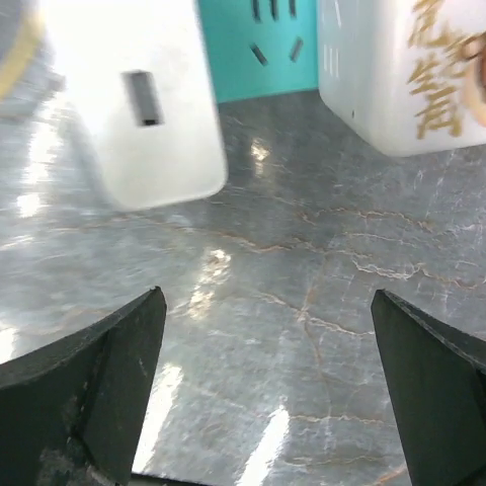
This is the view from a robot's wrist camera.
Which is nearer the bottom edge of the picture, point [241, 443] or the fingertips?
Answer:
Point [241, 443] is nearer the bottom of the picture than the fingertips.
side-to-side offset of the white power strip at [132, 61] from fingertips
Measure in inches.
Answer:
Should be 1.1in to the left.
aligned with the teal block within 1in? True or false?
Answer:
False.
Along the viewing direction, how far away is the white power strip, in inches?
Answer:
The white power strip sits about 3.4in away.
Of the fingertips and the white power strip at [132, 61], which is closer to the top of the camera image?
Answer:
The white power strip at [132, 61] is nearer the top of the camera image than the fingertips.
